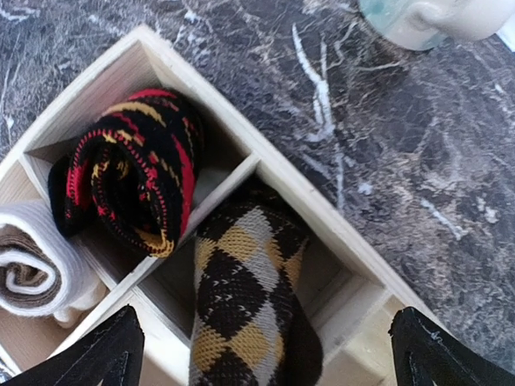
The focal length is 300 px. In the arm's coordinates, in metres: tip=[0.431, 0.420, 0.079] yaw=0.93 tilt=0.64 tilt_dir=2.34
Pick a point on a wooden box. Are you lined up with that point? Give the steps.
Wooden box: pixel (351, 294)
Going straight down, the gripper lands at: (269, 329)
Gap right in the image ≈ 0.041 m
Gap up in the image ≈ 0.003 m
Image right, in the arm's axes = (cos(yaw), sin(yaw)) = (cos(0.93), sin(0.93)) = (0.598, 0.802)
Image up, in the arm's axes = (-sin(yaw), cos(yaw)) = (-0.802, 0.598)
Move = gap right × image right + gap up × image up = 0.041 × (0.598, 0.802) + 0.003 × (-0.802, 0.598) = (0.022, 0.035) m
New position = tip + move = (0.431, 0.420) + (0.022, 0.035) = (0.453, 0.455) m
Length of the move = √(0.022² + 0.035²) = 0.041 m
Lined up (within 0.02 m)? 0.041 ≥ 0.02, so no
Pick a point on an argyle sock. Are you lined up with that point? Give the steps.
Argyle sock: pixel (129, 196)
Going straight down, the gripper lands at: (269, 329)
Gap right in the image ≈ -0.046 m
Gap up in the image ≈ 0.044 m
Image right, in the arm's axes = (cos(yaw), sin(yaw)) = (cos(0.93), sin(0.93)) = (0.598, 0.802)
Image up, in the arm's axes = (-sin(yaw), cos(yaw)) = (-0.802, 0.598)
Move = gap right × image right + gap up × image up = -0.046 × (0.598, 0.802) + 0.044 × (-0.802, 0.598) = (-0.063, -0.011) m
New position = tip + move = (0.431, 0.420) + (-0.063, -0.011) = (0.368, 0.409) m
Length of the move = √((-0.063)² + (-0.011)²) = 0.064 m
Lined up (within 0.02 m)? 0.064 ≥ 0.02, so no
